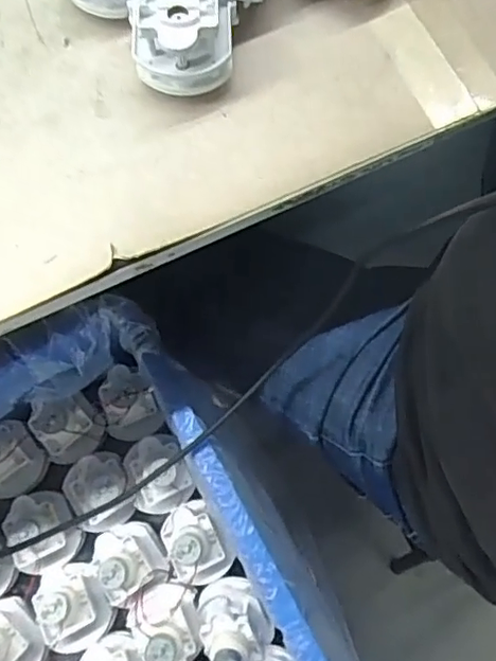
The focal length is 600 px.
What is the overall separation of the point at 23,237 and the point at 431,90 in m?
0.258

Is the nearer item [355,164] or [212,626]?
[355,164]

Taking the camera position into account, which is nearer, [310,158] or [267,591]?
[310,158]

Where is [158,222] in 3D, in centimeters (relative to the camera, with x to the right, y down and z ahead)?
(-5.0, -6.1, 33.8)

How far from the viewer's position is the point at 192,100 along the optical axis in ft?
1.163

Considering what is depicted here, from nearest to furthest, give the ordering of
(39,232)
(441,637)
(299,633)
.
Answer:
(39,232), (299,633), (441,637)

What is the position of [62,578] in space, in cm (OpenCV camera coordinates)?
(-16.2, 21.7, 54.8)

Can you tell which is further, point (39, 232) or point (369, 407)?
point (369, 407)

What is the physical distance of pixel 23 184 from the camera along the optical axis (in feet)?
1.139

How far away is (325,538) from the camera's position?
948 mm

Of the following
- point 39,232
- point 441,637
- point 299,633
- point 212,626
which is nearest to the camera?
point 39,232

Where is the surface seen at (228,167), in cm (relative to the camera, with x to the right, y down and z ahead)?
(-1.1, -9.5, 34.8)

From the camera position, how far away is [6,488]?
58.2 cm

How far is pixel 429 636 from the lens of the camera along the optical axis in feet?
2.965

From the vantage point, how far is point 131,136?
13.88 inches

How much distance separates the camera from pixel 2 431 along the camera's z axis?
573 mm

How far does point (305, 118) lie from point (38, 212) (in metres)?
0.165

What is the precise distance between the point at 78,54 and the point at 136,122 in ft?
0.190

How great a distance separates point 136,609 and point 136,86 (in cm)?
43.3

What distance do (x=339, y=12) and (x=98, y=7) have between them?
0.489 ft

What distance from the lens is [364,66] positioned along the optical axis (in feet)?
1.179

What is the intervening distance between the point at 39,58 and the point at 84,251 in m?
0.130

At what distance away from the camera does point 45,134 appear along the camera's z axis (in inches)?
13.84
